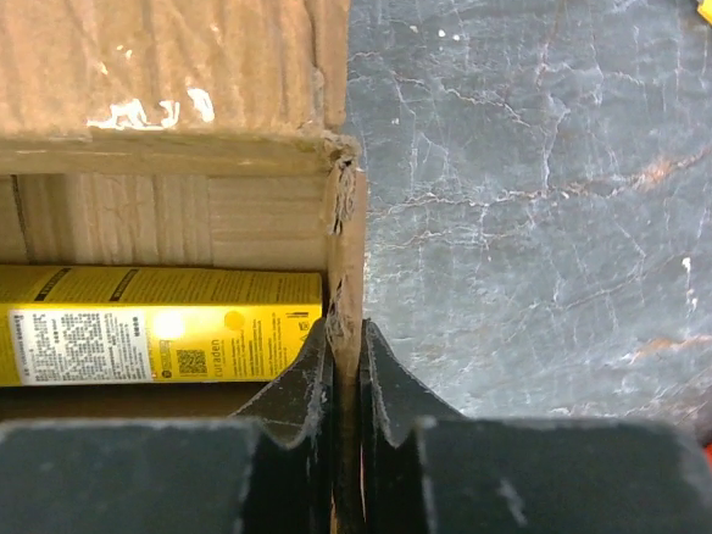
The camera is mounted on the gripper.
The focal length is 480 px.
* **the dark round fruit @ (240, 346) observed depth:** Not in view.
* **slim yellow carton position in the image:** (148, 328)
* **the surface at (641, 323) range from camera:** 27.0 cm.
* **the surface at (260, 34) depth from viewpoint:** 9.0 cm.
